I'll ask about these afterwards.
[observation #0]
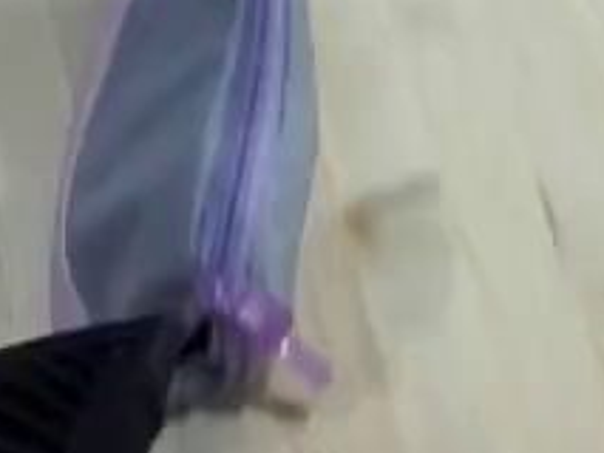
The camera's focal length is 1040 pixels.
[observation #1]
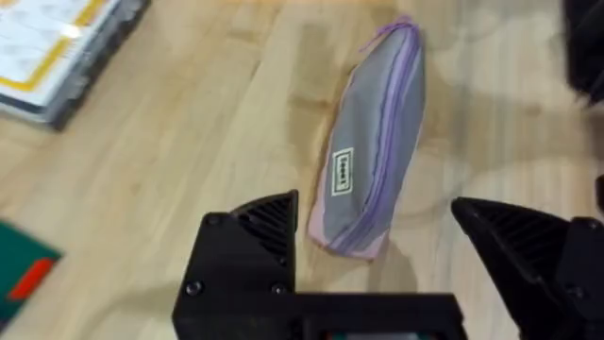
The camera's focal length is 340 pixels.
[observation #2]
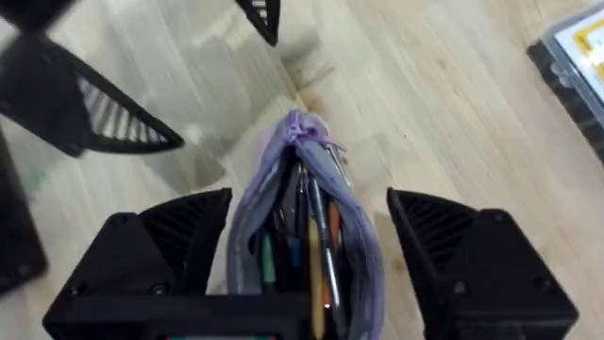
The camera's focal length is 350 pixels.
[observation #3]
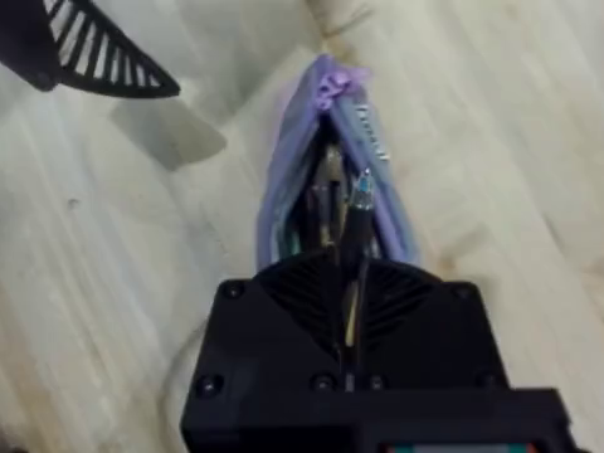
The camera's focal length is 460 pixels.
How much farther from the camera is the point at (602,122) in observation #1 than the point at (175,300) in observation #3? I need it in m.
0.081 metres
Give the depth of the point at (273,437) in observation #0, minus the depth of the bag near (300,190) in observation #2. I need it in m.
0.097 metres
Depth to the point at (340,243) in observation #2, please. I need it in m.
0.288 metres
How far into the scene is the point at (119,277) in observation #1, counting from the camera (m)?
0.288 metres
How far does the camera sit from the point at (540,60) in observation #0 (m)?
0.461 metres
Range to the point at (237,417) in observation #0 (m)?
0.386 metres
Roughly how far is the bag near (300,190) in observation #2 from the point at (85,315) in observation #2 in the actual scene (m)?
0.202 metres
